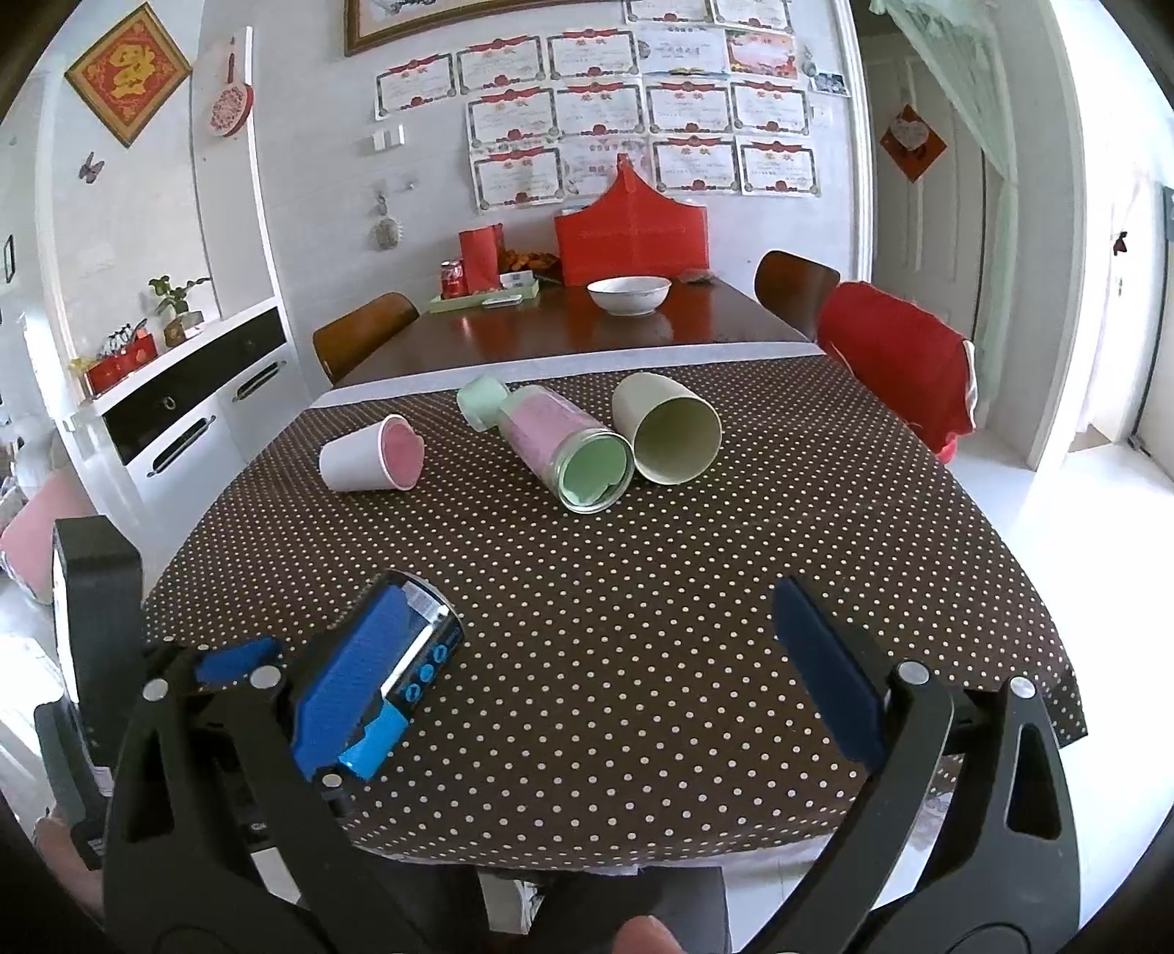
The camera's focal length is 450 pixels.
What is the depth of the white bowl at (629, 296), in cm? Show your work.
Real span ≈ 14.8 cm
Edges: (591, 296), (666, 296)
Span in the image = 666 - 591 = 75 px
Distance from the camera = focal length · real span / span in the image = 450 · 14.8 / 75 = 88.8 cm
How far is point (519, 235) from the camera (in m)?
1.299
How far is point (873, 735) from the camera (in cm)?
5.7
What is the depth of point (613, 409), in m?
0.415
